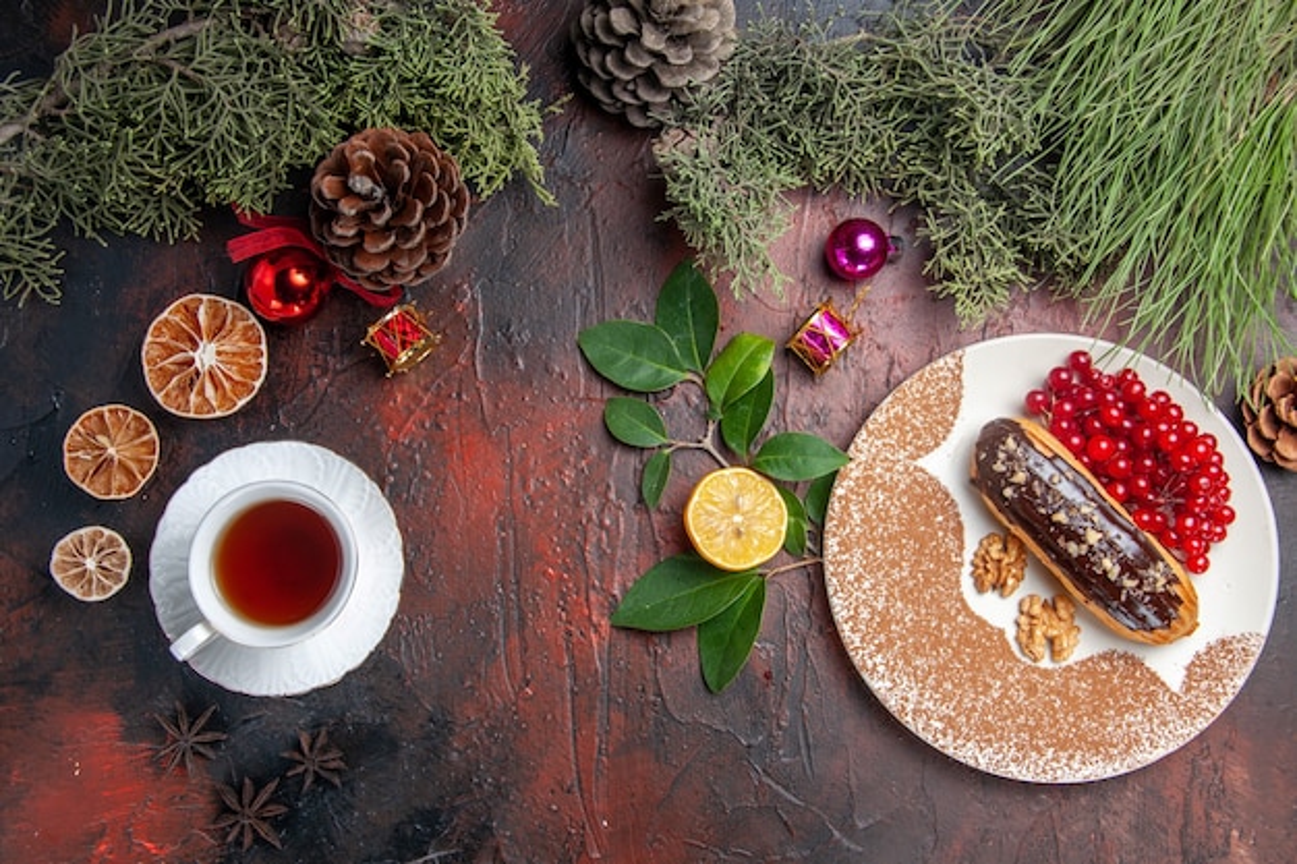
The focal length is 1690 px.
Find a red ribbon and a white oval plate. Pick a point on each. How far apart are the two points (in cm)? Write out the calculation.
Red ribbon: at (297, 239), depth: about 91.2 cm
White oval plate: at (974, 632), depth: about 95.6 cm
Gap across the image: about 43.2 cm
Depth gap = 95.6 - 91.2 = 4.4 cm
Distance = sqrt(gap across the image^2 + depth gap^2) = sqrt(43.2^2 + 4.4^2) = 43.4 cm
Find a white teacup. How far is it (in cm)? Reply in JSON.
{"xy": [268, 566], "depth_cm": 90.3}
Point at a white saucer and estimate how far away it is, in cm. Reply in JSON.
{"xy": [344, 626], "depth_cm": 90.5}
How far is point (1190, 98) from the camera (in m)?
0.913
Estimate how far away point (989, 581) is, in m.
0.955
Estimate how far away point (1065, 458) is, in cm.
93.3
